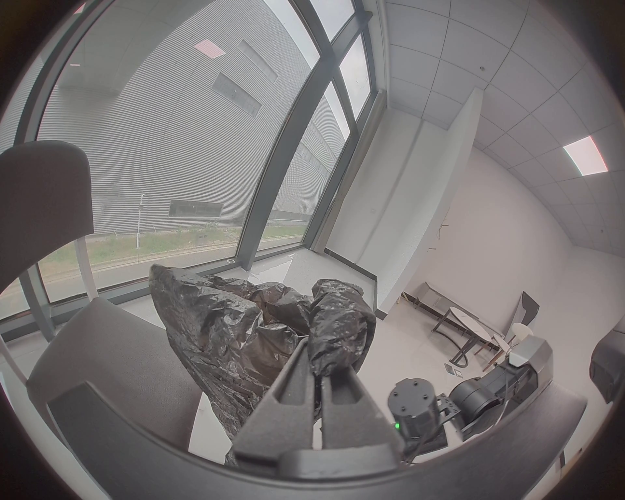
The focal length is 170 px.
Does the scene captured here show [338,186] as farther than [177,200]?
Yes

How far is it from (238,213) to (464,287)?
338.8 centimetres

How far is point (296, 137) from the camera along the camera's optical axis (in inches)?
45.11

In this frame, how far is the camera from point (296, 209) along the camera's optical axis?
210.3cm

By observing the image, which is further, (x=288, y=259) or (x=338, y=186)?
(x=338, y=186)

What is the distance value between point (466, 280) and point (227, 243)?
340.8cm

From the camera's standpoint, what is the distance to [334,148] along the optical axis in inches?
83.89

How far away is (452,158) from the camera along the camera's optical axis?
135.2 cm

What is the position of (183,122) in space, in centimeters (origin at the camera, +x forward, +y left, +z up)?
(57.1, 63.0, 63.0)

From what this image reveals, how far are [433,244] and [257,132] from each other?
2.741m

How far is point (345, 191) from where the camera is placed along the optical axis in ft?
8.483

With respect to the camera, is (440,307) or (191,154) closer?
(191,154)

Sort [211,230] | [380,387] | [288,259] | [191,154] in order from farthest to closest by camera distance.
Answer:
[288,259], [211,230], [380,387], [191,154]

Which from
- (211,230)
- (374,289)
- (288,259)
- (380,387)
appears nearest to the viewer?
(380,387)

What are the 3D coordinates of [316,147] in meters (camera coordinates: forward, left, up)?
(1.731, -0.057, 1.167)

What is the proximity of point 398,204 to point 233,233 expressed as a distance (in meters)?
2.451

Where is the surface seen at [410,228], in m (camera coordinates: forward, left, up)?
(2.148, -1.379, 0.307)

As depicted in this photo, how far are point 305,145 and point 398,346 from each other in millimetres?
2158

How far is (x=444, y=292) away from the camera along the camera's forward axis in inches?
91.11

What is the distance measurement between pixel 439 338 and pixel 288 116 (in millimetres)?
3012

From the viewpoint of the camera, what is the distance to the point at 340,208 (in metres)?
2.876

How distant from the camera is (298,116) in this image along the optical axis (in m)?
1.107

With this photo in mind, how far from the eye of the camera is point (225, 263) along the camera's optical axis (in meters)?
1.328
